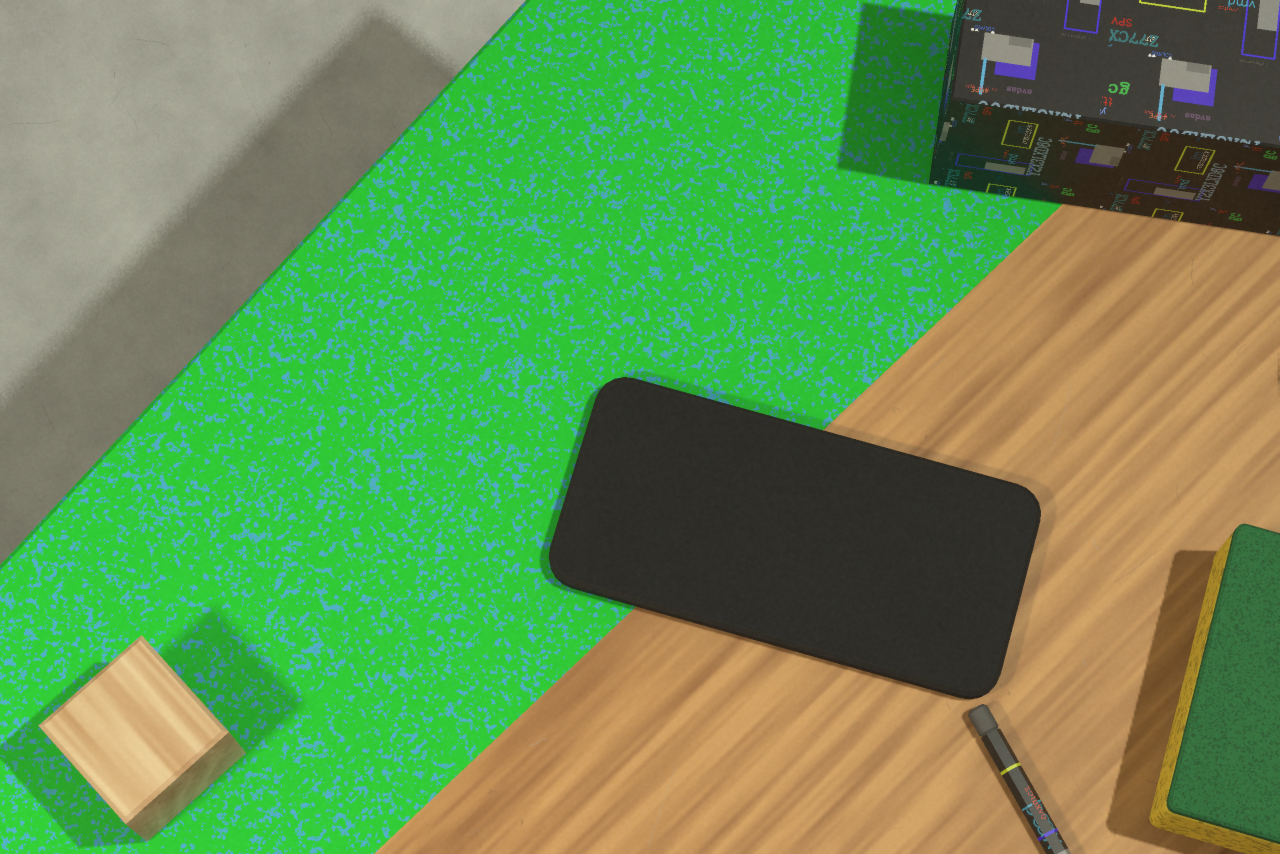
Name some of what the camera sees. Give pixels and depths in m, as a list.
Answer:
- phone (796,537): 0.942 m

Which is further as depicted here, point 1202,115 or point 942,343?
point 942,343

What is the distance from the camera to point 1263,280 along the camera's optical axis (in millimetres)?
975

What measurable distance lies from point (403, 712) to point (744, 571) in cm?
12.1

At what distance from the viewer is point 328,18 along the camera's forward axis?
1.715 meters

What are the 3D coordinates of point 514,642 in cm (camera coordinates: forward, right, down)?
(94.2, -4.1, 7.1)

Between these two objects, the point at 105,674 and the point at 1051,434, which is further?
the point at 1051,434

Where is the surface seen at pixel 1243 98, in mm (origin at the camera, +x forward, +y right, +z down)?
(911, 192, -105)

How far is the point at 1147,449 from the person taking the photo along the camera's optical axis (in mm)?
959

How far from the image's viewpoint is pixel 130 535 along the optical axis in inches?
37.49

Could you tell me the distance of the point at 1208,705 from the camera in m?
0.896

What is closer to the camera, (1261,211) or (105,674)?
(105,674)

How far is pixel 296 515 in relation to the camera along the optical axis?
37.56 inches

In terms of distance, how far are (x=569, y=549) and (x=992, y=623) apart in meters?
0.141

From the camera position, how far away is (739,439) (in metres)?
0.951

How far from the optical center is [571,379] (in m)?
0.967

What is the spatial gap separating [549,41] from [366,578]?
20.1 cm

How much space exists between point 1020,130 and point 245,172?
0.842 meters
